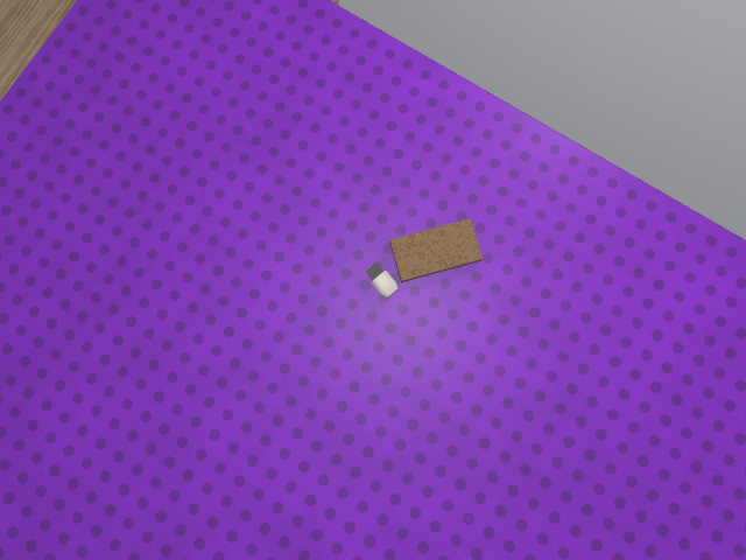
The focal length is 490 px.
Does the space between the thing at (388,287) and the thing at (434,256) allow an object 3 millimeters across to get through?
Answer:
Yes
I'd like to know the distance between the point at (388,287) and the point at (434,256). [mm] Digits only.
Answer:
57
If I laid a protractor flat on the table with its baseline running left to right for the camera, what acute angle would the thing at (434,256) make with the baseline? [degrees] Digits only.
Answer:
15
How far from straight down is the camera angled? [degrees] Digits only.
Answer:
8
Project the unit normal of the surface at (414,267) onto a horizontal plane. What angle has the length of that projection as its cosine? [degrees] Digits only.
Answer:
90
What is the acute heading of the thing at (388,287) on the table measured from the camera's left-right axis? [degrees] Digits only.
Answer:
50
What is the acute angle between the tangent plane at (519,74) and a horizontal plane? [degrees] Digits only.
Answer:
90
